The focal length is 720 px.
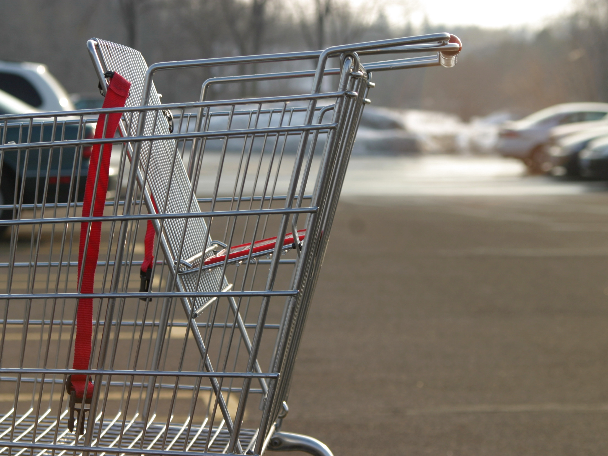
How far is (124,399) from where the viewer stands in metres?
3.60

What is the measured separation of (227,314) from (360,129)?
28037 millimetres

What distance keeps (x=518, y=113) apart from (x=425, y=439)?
4323cm

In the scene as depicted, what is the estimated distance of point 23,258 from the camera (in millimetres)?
6790

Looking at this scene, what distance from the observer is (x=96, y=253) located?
158 cm

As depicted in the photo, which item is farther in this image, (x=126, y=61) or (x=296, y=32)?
(x=296, y=32)

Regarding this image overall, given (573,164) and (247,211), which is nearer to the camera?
(247,211)

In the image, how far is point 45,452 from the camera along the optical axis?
6.12 feet

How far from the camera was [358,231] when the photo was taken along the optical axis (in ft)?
29.7

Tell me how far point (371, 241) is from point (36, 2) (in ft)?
117

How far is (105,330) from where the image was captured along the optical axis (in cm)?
158

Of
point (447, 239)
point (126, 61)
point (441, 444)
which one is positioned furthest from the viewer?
point (447, 239)

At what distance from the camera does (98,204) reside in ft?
5.16

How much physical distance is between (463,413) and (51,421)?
2.10 metres

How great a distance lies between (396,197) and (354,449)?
10473mm

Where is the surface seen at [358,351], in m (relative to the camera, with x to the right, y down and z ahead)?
(0.32, 0.74, 4.31)

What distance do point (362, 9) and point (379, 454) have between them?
30.9 meters

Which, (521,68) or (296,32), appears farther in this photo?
(521,68)

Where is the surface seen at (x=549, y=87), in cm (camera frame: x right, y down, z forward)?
(1668, -953, 4893)

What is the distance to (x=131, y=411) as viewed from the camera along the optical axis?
3.41m

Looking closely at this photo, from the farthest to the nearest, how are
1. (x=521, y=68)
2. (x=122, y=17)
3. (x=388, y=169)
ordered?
(x=521, y=68)
(x=122, y=17)
(x=388, y=169)

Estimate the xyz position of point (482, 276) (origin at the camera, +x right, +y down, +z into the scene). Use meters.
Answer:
(1.58, 0.43, 6.38)

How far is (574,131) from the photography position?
60.3ft
